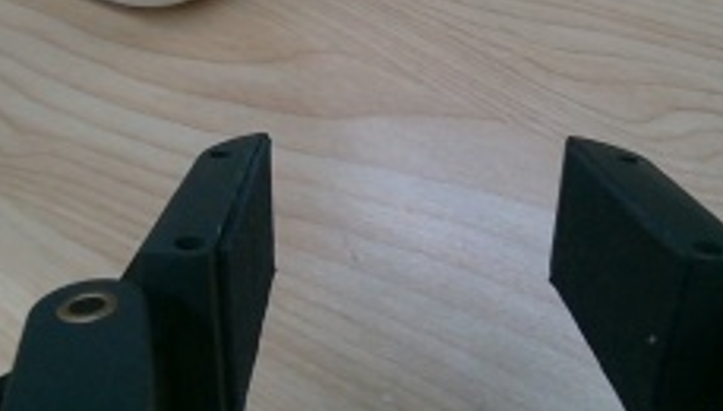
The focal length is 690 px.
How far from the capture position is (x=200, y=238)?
7.6 centimetres

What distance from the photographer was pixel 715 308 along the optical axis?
0.242ft

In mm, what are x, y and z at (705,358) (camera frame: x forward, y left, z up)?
(76, -38, -17)

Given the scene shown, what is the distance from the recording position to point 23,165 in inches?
7.62

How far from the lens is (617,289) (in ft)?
0.285

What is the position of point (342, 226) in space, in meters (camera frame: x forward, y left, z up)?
(0.176, 0.005, -0.005)

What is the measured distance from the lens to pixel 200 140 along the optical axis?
192mm

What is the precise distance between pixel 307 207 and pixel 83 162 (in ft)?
0.219

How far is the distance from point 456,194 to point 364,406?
0.057m

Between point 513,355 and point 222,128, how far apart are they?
0.099 m

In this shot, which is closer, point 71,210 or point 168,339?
point 168,339

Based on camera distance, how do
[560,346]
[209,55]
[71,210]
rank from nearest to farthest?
[560,346]
[71,210]
[209,55]

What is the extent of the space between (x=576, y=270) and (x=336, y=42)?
0.127 m

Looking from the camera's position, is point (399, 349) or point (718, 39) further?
point (718, 39)

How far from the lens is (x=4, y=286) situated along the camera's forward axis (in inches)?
6.95

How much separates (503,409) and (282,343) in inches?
2.05

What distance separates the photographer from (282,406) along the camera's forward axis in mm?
157

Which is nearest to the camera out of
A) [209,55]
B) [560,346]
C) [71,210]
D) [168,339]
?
[168,339]

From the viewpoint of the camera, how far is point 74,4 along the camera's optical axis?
22.2 centimetres

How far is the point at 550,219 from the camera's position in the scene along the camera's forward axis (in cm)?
17.2

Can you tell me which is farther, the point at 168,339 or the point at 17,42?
the point at 17,42

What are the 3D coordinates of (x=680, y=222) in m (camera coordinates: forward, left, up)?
(0.079, -0.036, -0.002)

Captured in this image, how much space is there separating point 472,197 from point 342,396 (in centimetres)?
5.9
